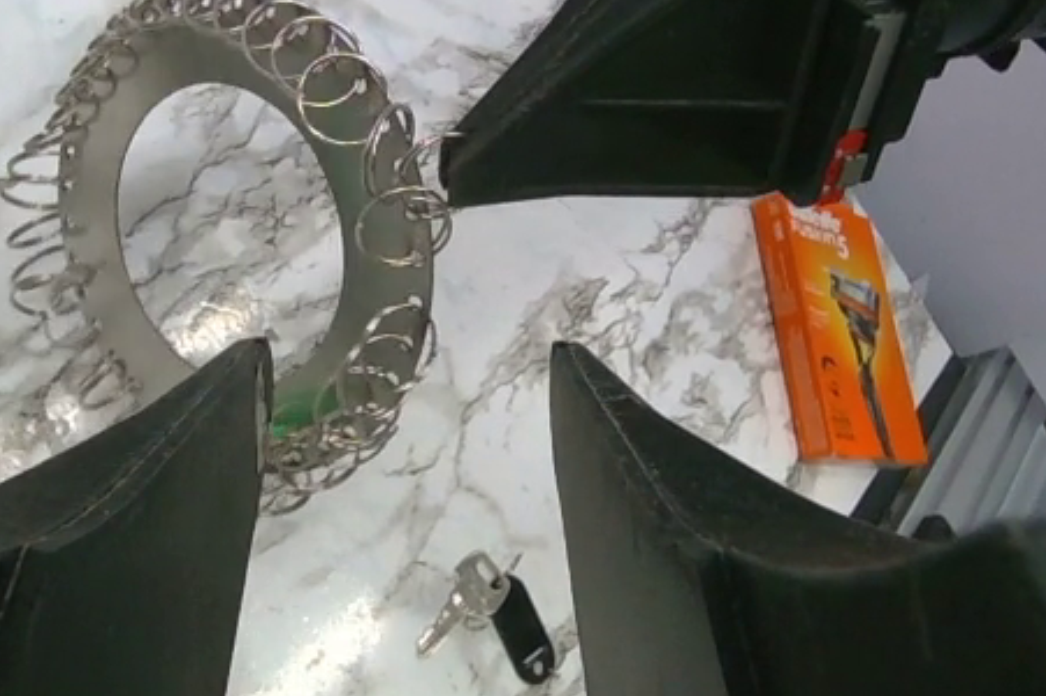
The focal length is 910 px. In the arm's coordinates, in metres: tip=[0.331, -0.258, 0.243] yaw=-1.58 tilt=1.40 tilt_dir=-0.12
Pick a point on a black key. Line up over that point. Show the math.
Black key: at (488, 602)
Where the gripper would land: (87, 556)
Gap right in the image ≈ 0.170 m
Gap up in the image ≈ -0.003 m
Image right, in the arm's axes = (cos(yaw), sin(yaw)) = (cos(-1.58), sin(-1.58)) = (-0.009, -1.000)
Image up, in the arm's axes = (-sin(yaw), cos(yaw)) = (1.000, -0.009)
Move = gap right × image right + gap up × image up = 0.170 × (-0.009, -1.000) + (-0.003) × (1.000, -0.009) = (-0.005, -0.170) m
Target = tip + move = (0.331, -0.258) + (-0.005, -0.170) = (0.326, -0.428) m
Distance to move = √((-0.005)² + (-0.170)²) = 0.170 m
Lined up before moving (within 0.02 m)? 0.170 ≥ 0.02, so no
